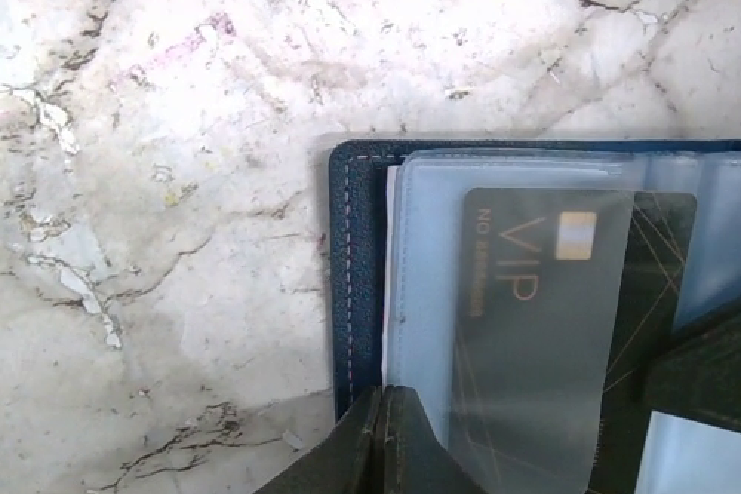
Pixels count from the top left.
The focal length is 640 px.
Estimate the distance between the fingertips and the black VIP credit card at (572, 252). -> 0.06 m
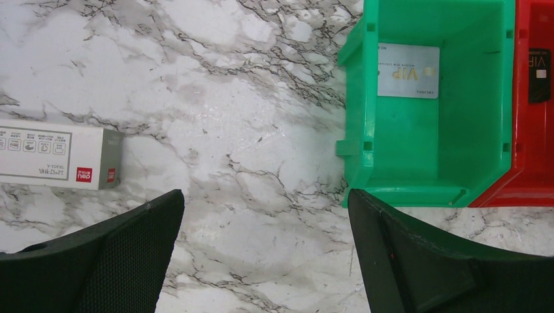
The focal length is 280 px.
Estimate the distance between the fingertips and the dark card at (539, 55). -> 0.34 m
